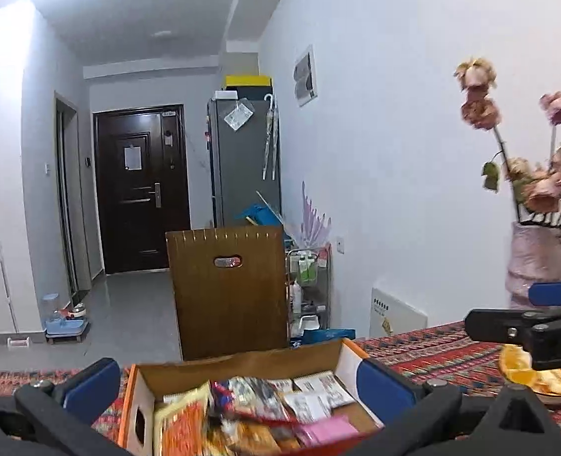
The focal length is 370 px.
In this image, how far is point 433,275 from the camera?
121.7 centimetres

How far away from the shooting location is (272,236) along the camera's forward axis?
1274mm

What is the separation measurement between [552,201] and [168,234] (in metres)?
1.073

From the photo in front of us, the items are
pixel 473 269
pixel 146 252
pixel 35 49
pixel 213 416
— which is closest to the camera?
pixel 213 416

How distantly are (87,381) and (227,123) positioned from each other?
10.001 ft

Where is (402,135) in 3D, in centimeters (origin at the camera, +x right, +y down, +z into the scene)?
(46.9, -36.1, 134.6)

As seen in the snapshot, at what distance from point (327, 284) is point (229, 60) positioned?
2653 millimetres

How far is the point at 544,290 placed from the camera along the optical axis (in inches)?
9.37

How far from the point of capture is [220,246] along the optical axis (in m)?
1.227

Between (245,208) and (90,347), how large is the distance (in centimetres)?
165.3

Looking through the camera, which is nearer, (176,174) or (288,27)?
(288,27)

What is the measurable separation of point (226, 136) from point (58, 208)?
1699 millimetres

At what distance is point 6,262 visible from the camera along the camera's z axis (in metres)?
2.170

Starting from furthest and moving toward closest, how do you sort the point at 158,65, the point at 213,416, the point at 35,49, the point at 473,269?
the point at 158,65 > the point at 35,49 > the point at 473,269 > the point at 213,416

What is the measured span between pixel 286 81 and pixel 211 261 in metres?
1.963

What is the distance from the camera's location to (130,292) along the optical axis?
3.582 metres

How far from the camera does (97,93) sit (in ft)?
13.634

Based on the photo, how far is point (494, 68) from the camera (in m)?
0.822

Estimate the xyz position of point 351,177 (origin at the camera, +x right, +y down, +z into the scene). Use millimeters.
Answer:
(354, -254, 1816)

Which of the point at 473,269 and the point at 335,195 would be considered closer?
the point at 473,269

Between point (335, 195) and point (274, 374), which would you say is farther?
point (335, 195)

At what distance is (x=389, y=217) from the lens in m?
1.498

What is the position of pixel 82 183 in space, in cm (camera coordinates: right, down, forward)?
(-226.5, -56.5, 387.1)
